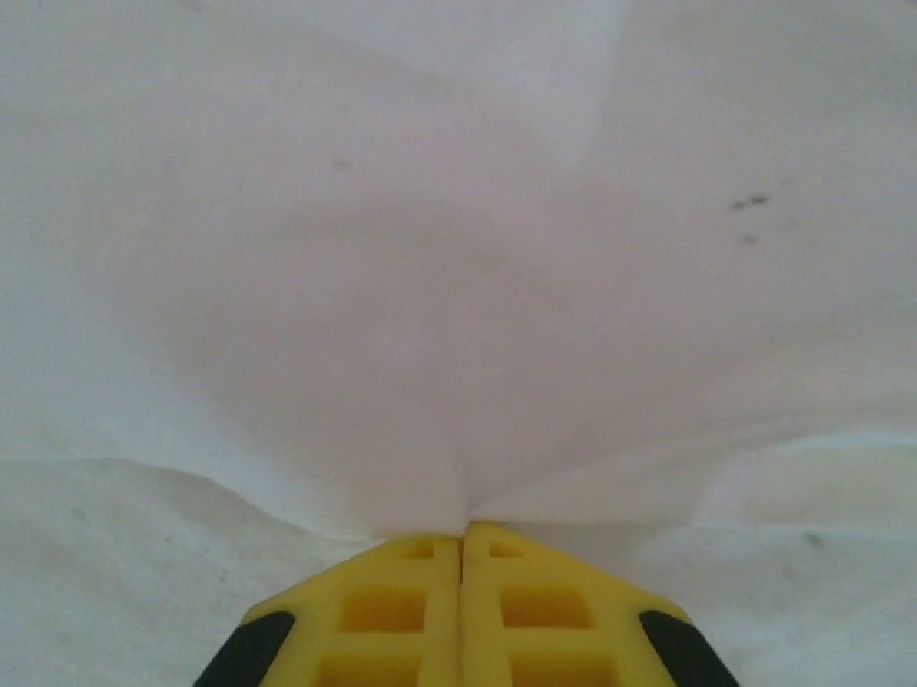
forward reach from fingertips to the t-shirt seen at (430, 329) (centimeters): 2.5
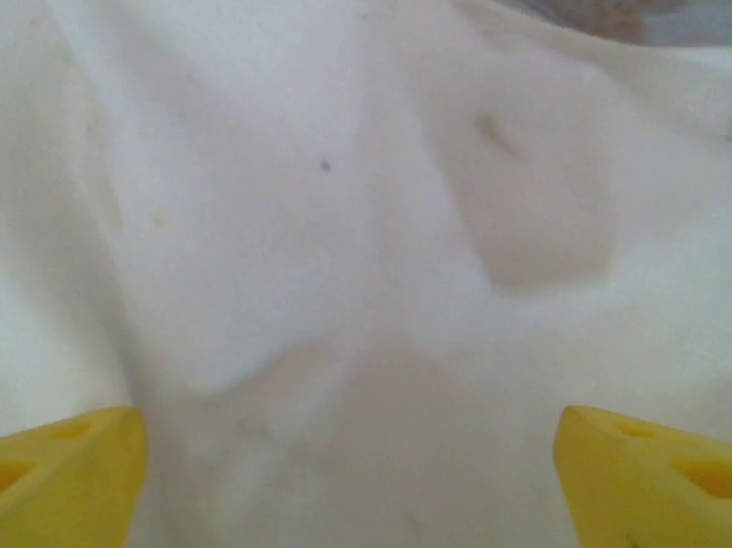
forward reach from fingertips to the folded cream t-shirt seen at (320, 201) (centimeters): 5.0
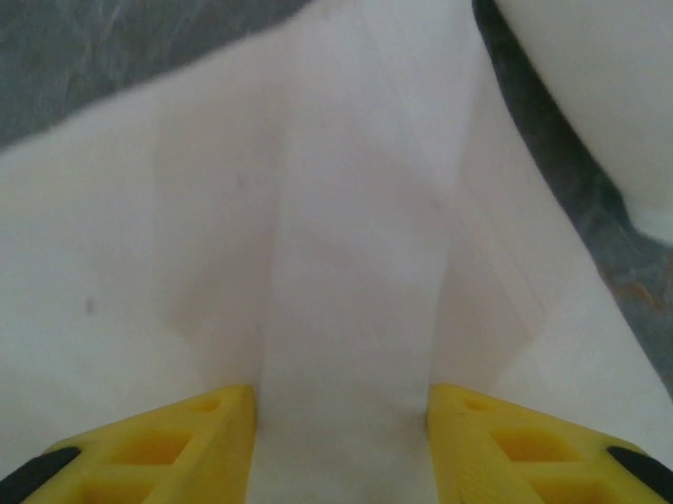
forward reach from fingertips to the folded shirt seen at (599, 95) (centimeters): 1.0
